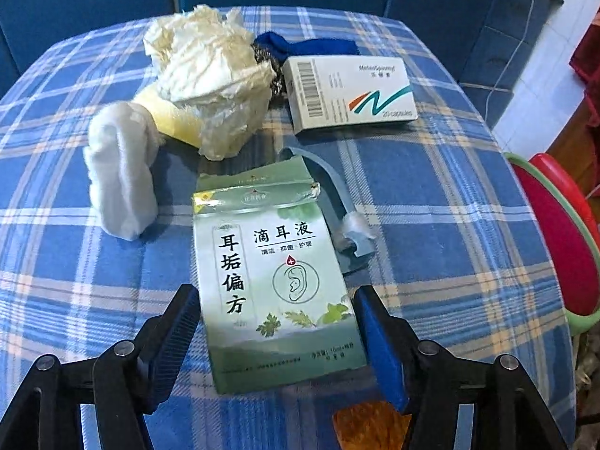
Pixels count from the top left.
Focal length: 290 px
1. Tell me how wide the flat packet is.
5.6 cm.
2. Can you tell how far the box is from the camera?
17.5 cm.
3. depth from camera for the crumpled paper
11.1 cm.
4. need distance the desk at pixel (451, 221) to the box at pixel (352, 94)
10.3 cm.
